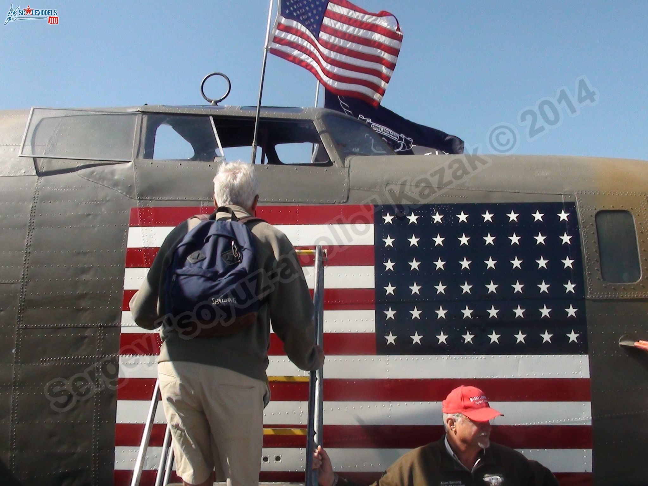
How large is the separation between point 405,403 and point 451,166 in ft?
5.73

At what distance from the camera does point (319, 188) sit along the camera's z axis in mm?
4055

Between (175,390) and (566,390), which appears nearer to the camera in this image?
(175,390)

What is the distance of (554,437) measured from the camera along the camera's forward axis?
11.8 feet

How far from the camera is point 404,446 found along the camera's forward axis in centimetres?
361

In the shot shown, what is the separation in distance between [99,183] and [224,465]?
98.8 inches

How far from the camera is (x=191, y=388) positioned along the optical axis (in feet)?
7.62

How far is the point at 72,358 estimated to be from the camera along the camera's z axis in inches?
145

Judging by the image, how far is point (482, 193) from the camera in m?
3.98

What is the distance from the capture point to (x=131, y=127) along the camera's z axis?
14.3 feet

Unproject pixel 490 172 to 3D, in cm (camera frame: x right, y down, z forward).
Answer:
(122, -51, 408)

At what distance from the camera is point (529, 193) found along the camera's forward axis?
3971mm

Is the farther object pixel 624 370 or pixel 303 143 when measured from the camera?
pixel 303 143

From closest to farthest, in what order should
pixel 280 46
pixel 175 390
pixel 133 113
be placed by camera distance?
1. pixel 175 390
2. pixel 133 113
3. pixel 280 46

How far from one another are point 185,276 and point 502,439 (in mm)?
2437

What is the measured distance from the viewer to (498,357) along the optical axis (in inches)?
145

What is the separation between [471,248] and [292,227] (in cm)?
125

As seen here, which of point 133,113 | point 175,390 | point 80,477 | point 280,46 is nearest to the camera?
point 175,390

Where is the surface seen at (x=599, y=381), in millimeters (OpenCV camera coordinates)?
(1789, 896, 3617)

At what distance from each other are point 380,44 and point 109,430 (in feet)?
16.5

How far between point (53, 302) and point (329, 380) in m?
1.93

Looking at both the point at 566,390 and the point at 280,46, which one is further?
the point at 280,46

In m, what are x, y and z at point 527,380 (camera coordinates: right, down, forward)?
(1.33, 0.90, 3.64)
